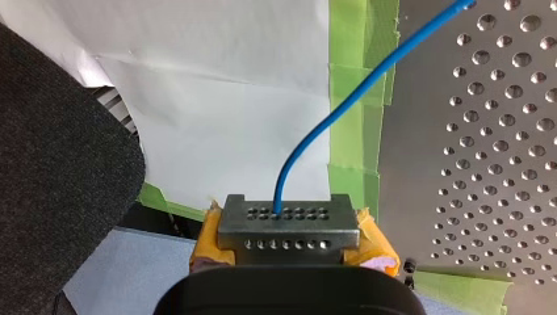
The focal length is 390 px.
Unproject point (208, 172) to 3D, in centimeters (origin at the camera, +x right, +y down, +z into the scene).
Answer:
(-7.9, 0.4, 43.4)

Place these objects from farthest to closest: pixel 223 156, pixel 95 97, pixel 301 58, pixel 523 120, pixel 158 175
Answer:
pixel 158 175 → pixel 95 97 → pixel 223 156 → pixel 301 58 → pixel 523 120

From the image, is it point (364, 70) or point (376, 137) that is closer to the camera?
point (364, 70)

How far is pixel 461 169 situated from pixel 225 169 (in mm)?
230

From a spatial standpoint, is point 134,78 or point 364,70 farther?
point 134,78

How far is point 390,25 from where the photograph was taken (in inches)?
9.20

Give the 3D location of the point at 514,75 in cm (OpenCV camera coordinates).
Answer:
(13.1, -5.2, 22.2)

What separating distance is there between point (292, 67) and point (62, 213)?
0.961 ft

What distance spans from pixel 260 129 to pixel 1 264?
0.899 feet

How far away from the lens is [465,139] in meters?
0.266

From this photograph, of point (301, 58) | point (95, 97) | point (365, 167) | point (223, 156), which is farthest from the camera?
point (95, 97)

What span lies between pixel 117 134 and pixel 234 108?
18.9 cm

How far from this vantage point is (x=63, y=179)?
1.367ft

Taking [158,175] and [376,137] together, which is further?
[158,175]

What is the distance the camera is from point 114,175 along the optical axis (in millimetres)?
457

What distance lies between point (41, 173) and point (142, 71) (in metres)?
0.146

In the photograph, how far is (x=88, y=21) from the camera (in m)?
0.377

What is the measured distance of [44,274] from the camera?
1.316ft

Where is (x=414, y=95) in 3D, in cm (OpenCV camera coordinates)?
(8.7, -4.8, 25.7)

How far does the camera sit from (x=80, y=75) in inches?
17.15

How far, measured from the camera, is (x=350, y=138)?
30.5 cm

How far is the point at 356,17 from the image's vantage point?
0.240m

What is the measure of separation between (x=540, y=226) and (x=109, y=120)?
0.434 meters
